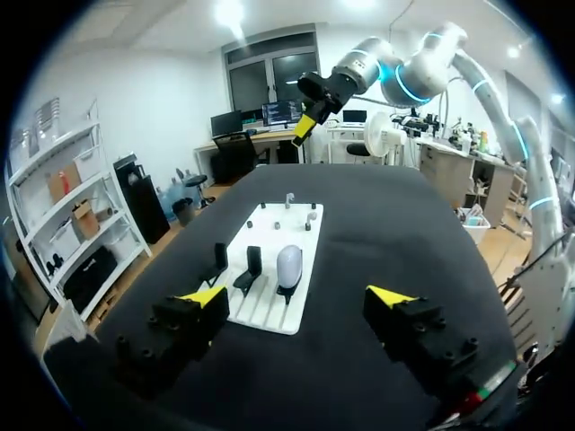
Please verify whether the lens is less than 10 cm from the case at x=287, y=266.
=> No.
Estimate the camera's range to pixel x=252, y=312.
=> 21.1 cm.
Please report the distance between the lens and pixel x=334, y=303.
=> It's 21.9 cm away.
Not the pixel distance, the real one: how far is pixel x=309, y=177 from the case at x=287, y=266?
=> That's roughly 44.9 cm.
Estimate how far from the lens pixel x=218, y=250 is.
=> Maybe 27.5 cm.
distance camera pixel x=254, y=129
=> Somewhere near 241.5 cm.
